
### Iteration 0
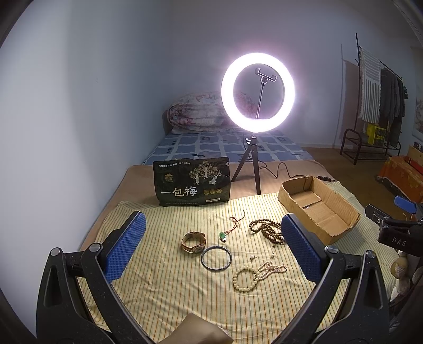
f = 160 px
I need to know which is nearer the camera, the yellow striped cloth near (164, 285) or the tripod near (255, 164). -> The yellow striped cloth.

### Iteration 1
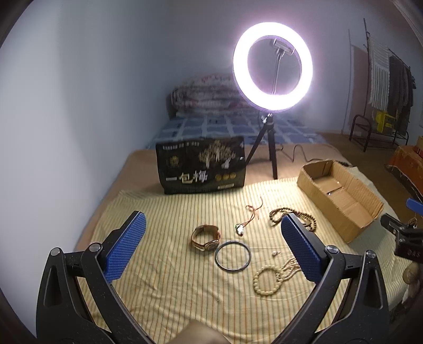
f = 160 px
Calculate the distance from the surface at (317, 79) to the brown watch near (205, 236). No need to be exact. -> 2.01 m.
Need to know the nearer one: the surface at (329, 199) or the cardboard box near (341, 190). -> The surface at (329, 199).
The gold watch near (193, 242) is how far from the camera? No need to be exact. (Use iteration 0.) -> 0.38 m.
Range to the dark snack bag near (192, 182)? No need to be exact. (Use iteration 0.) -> 0.50 m.
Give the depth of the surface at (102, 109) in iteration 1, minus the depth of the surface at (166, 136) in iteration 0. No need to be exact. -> -0.84 m.
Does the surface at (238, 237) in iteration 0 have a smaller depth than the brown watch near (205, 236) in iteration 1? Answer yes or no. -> No.
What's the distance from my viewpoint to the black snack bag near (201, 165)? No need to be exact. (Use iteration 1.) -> 0.43 m.
